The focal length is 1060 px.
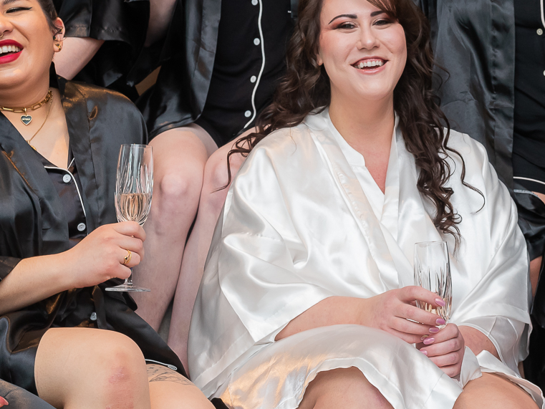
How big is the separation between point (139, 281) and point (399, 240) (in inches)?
30.2

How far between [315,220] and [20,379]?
2.51 feet

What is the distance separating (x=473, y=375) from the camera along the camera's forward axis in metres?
2.26

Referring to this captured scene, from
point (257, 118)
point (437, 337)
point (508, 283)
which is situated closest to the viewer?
point (437, 337)

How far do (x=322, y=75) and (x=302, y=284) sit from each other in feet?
2.06

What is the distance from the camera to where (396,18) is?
2.62 metres

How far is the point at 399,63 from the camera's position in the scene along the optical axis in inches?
102

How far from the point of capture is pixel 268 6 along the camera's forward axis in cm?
325

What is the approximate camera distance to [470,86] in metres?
3.07

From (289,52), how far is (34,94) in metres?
0.66

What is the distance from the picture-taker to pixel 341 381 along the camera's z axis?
2.08m

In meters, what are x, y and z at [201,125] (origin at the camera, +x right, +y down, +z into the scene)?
(-0.21, -0.24, 3.21)

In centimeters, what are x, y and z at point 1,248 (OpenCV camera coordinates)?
(-59, 9, 240)

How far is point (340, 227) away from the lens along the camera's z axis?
249 centimetres

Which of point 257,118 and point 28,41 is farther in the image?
point 257,118

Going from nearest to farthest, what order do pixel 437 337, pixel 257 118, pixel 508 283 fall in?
pixel 437 337 → pixel 508 283 → pixel 257 118

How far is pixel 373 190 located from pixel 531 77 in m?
0.83

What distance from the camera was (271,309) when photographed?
239 centimetres

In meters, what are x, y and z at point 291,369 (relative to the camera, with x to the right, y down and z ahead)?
(0.04, 0.34, 2.21)

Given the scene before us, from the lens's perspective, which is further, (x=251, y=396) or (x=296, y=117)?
(x=296, y=117)

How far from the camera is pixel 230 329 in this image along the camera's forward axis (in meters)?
2.44

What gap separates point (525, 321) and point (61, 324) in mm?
1046

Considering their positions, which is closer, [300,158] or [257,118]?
[300,158]
